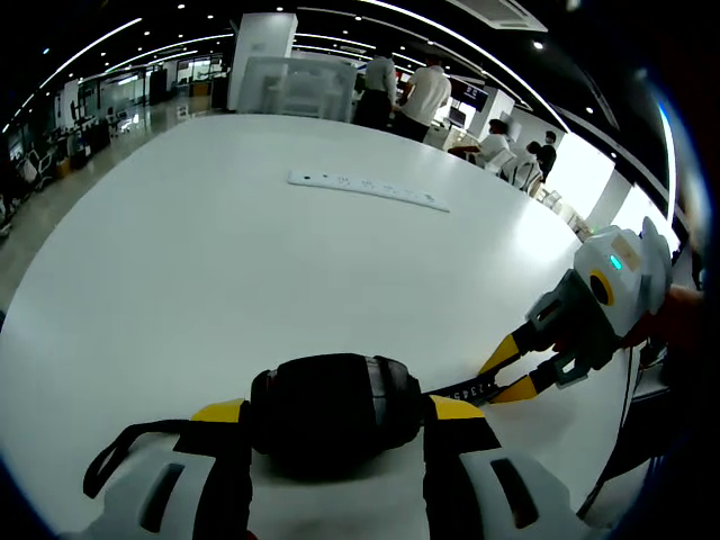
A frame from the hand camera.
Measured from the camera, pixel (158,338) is 5.4 in away.
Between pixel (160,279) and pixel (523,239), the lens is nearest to pixel (160,279).
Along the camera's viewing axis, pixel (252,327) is 6.4 in out.
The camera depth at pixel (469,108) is 119.6 in.
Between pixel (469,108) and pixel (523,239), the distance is 178.6 in.
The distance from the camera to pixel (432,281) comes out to 9.1 in.
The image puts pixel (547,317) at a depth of 6.1 in.
